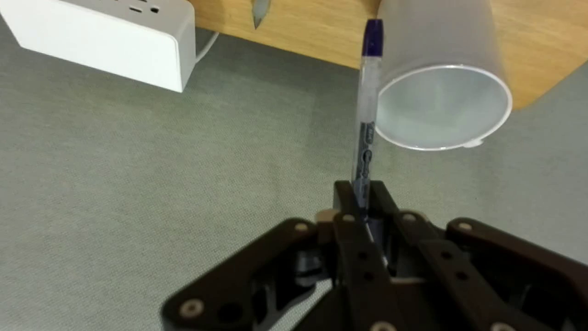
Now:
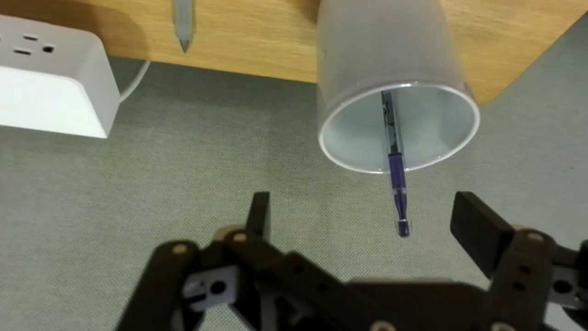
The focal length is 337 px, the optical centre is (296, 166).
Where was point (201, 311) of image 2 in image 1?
on the gripper
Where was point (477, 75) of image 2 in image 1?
[514, 80]
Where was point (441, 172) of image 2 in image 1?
[467, 170]
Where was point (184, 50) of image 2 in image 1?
[255, 27]
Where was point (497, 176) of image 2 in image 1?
[520, 182]
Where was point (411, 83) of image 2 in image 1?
[458, 66]
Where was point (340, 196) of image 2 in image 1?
hidden
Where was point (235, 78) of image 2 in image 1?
[287, 60]
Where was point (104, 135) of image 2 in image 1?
[181, 90]
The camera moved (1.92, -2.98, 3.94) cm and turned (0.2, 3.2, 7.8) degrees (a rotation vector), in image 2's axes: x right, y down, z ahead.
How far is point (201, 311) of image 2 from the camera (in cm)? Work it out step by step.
Match in image 1: it moves with the camera, so can't triangulate
Depth by eye ≈ 11.0 cm
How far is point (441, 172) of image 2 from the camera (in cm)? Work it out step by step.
Match in image 1: (467, 170)
Lens distortion: small
Corrected for the turn = (467, 170) rotated by (-0.2, -3.2, -7.8) degrees = (443, 150)
Shift in y = 150 − 172 = -22 px
Pixels from centre = 150 − 166 = -16 px
Depth = (focal length × move down − pixels from centre × move ahead) ÷ shift = (337 × (-2.98) − (-16) × 3.94) ÷ (-22) = (-1004.26 − (-63.04)) ÷ (-22) = -941.22 ÷ (-22) = 42.8 cm
